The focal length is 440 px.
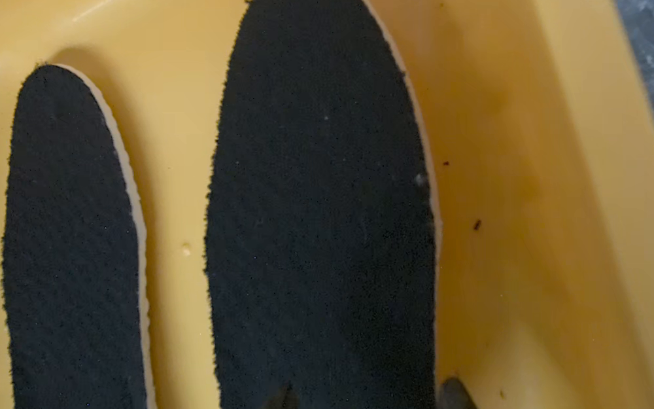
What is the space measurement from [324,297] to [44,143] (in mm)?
130

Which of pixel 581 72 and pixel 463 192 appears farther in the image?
pixel 463 192

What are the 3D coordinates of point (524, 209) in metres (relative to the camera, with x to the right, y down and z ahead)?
(0.051, 0.001, 0.110)

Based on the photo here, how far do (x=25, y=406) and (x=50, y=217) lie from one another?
65 mm

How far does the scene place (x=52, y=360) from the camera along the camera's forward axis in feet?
0.56

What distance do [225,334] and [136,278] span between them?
4.3cm

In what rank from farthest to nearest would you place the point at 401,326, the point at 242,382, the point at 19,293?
the point at 19,293 > the point at 242,382 > the point at 401,326

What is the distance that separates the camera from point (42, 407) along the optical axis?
0.17 metres

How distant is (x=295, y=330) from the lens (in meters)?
0.12

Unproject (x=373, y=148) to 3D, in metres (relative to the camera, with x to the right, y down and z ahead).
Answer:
(0.012, -0.013, 0.106)

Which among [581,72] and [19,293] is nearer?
[581,72]

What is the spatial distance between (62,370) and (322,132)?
0.422 ft

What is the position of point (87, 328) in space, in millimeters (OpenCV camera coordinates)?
(-81, 39, 163)

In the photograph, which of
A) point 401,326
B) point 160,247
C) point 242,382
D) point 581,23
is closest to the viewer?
point 581,23

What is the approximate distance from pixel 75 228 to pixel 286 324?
0.09m

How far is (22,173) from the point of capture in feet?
0.59

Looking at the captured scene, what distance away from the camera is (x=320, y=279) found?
0.11 meters

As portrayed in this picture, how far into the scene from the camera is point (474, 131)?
115 mm

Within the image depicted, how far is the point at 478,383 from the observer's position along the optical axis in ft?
0.39

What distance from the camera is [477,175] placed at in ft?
0.38

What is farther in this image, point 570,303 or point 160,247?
point 160,247

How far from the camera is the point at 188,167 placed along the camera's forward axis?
15.3 centimetres

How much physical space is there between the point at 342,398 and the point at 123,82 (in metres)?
0.13
